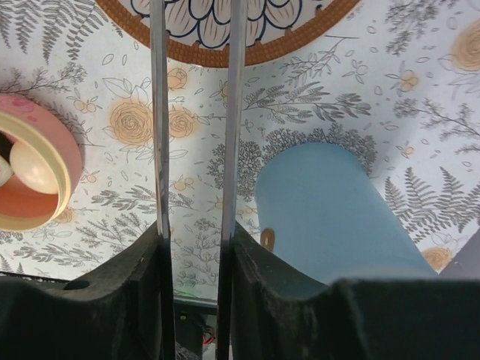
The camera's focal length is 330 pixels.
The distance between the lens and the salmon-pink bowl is 30.7 centimetres.
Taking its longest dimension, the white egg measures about 5.0 centimetres.
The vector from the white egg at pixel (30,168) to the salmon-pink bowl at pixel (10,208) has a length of 6.7 centimetres.
